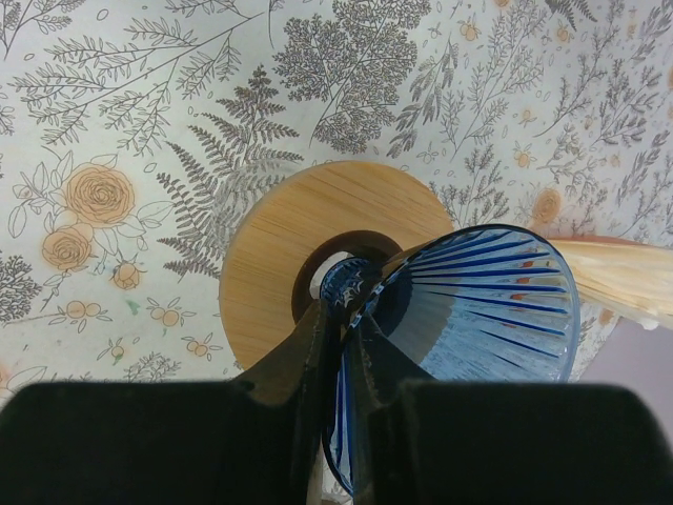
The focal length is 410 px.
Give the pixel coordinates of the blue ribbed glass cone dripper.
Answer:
(473, 305)

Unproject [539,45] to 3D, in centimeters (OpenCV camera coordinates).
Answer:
(18.2, -19.3, 37.2)

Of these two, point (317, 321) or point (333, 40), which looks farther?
point (333, 40)

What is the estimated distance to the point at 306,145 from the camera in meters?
0.311

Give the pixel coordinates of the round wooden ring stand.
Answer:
(285, 253)

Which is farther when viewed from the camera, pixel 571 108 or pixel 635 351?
pixel 635 351

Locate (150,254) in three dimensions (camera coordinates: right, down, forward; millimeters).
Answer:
(-133, -2, 288)

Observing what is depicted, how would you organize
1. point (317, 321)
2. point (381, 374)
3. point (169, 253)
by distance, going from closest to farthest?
point (381, 374), point (317, 321), point (169, 253)

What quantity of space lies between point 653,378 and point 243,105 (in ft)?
1.826

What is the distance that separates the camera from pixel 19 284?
26.0 cm

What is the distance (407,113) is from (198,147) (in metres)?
0.168

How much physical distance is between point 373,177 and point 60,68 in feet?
0.664

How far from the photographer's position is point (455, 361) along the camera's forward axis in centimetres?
15.9

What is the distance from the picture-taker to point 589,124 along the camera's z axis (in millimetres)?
426

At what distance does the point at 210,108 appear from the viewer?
277 millimetres

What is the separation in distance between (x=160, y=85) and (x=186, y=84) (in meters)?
0.016

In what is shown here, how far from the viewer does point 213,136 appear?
282mm

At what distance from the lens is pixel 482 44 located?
0.347 m

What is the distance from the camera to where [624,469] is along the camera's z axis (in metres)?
0.029
